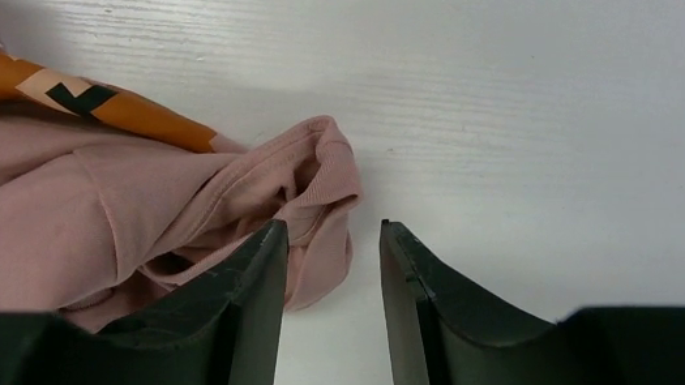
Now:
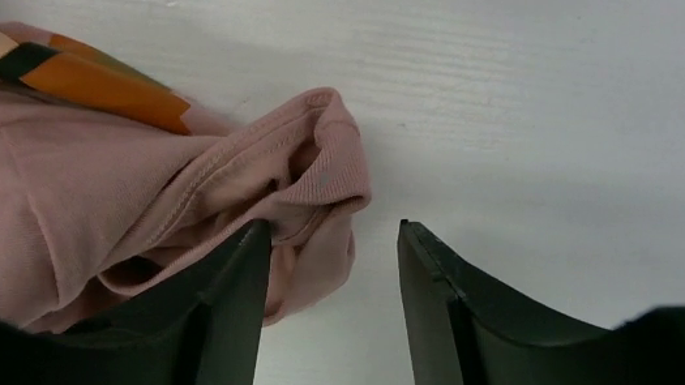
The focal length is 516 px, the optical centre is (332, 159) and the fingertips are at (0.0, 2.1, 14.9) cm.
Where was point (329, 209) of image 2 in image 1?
[329, 209]
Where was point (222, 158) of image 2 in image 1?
[242, 170]
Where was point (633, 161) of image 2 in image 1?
[590, 175]
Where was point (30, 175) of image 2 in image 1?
[99, 180]
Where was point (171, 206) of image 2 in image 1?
[203, 208]
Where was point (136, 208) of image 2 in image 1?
[176, 206]
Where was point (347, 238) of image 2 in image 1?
[345, 237]
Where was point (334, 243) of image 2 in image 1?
[334, 241]
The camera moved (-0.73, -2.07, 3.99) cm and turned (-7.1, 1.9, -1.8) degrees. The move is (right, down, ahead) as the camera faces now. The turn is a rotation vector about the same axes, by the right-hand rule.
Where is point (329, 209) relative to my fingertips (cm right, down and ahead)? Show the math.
Match in image 1: (329, 209)
Lens distortion: small
With the camera's turn undone = (329, 209) rotated by (7.1, -1.9, 1.8) degrees = (311, 145)
Disparity in y = 145 − 209 = -64 px
Pixels from centre = 145 − 159 = -14 px
Depth = (focal length × move down − pixels from centre × move ahead) / disparity = (516 × (-2.07) − (-14) × 3.99) / (-64) = (-1068.12 − (-55.86)) / (-64) = -1012.26 / (-64) = 15.8 cm
Right of the camera = (x − centre x) × depth / focal length = (329 − 332) × 15.8 / 516 = -0.1 cm
Down from the camera = (y − centre y) × depth / focal length = (209 − 159) × 15.8 / 516 = 1.5 cm
Offset = (right, down, depth) − fingertips = (-0.1, 1.5, 15.8) − (0.0, 2.1, 14.9) = (-0.1, -0.6, 0.9) cm
Is that point where the fingertips would close? maybe
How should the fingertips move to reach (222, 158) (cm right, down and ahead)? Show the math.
Match in image 1: (242, 170)
Lens distortion: small
With the camera's turn undone = (242, 170) rotated by (7.1, -1.9, 1.8) degrees = (224, 103)
Disparity in y = 103 − 158 = -55 px
Pixels from centre = 103 − 159 = -56 px
Depth = (focal length × move down − pixels from centre × move ahead) / disparity = (516 × (-2.07) − (-56) × 3.99) / (-55) = (-1068.12 − (-223.44)) / (-55) = -844.68 / (-55) = 15.4 cm
Right of the camera = (x − centre x) × depth / focal length = (222 − 332) × 15.4 / 516 = -3.3 cm
Down from the camera = (y − centre y) × depth / focal length = (158 − 159) × 15.4 / 516 = 0.0 cm
Offset = (right, down, depth) − fingertips = (-3.3, 0.0, 15.4) − (0.0, 2.1, 14.9) = (-3.3, -2.1, 0.5) cm
Is that point where the fingertips would close? no
